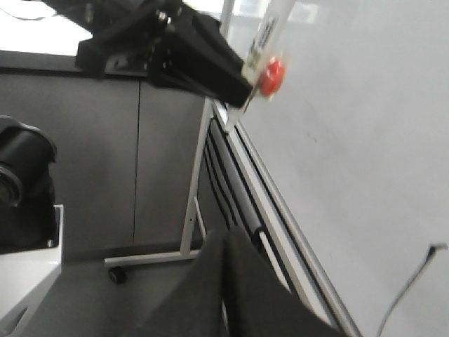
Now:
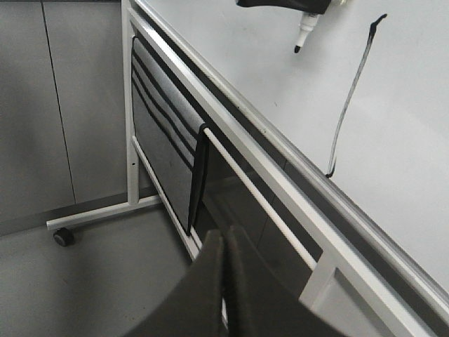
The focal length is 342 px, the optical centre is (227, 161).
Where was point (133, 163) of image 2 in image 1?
[190, 219]
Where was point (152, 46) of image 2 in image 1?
[226, 135]
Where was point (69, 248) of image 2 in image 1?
[119, 286]
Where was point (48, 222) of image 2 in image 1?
[105, 260]
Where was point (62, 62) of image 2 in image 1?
[146, 128]
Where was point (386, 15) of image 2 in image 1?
[445, 243]
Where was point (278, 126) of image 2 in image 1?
[329, 277]
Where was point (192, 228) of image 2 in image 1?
hidden
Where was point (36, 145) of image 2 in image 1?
[110, 193]
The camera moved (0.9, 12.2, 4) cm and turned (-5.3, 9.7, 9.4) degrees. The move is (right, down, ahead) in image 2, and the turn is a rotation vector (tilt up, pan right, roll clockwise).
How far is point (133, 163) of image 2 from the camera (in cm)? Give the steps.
Same point in image 1: (190, 219)
Lens distortion: small
Corrected for the turn = (190, 219) rotated by (5.3, -9.7, -9.4) degrees = (139, 198)
Parallax in y = 198 − 163 = 35 px
Pixels from centre = 198 − 161 = 37 px
Depth = (focal length × move down − pixels from centre × move ahead) / parallax = (342 × 12.2 − 37 × 4) / 35 = (4172.4 − 148) / 35 = 4024.4 / 35 = 115.0 cm
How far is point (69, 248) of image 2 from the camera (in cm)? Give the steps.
Same point in image 1: (119, 286)
Lens distortion: small
Corrected for the turn = (119, 286) rotated by (5.3, -9.7, -9.4) degrees = (77, 279)
Parallax in y = 279 − 248 = 31 px
Pixels from centre = 279 − 161 = 118 px
Depth = (focal length × move down − pixels from centre × move ahead) / parallax = (342 × 12.2 − 118 × 4) / 31 = (4172.4 − 472) / 31 = 3700.4 / 31 = 119.4 cm
